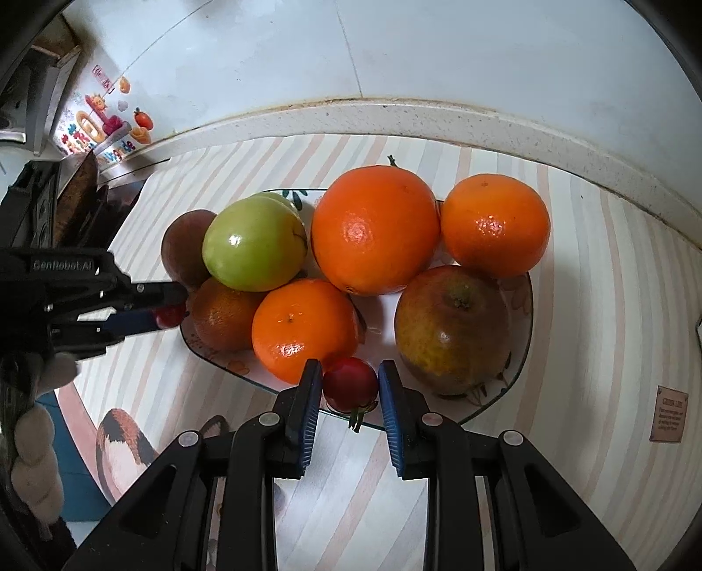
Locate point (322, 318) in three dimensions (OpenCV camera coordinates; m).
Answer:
(-0.013, 0.010, 0.138)

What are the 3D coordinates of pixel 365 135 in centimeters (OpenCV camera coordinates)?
(1.9, -18.7, 27.2)

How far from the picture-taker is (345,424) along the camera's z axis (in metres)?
0.162

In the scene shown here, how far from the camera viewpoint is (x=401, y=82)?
0.677ft

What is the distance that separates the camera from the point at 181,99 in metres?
0.278

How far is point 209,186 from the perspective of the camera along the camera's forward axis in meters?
0.311

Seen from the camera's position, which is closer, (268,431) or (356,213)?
(268,431)

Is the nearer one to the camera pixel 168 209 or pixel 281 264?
pixel 281 264

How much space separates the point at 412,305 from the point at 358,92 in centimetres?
25.5

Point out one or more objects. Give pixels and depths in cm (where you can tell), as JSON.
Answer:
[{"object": "striped table", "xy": [614, 272]}, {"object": "reddish-green apple", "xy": [452, 325], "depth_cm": 11.0}, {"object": "plate", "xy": [524, 307], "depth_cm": 13.7}]

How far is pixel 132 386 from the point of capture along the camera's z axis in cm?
21.6

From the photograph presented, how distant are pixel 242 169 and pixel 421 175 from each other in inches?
8.84

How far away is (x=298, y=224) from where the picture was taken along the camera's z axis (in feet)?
0.463

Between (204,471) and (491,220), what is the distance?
15.1 cm

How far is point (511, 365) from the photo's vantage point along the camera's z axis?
0.420 ft

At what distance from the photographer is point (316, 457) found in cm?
15.7

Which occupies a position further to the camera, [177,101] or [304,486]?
[177,101]

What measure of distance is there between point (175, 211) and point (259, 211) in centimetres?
27.9
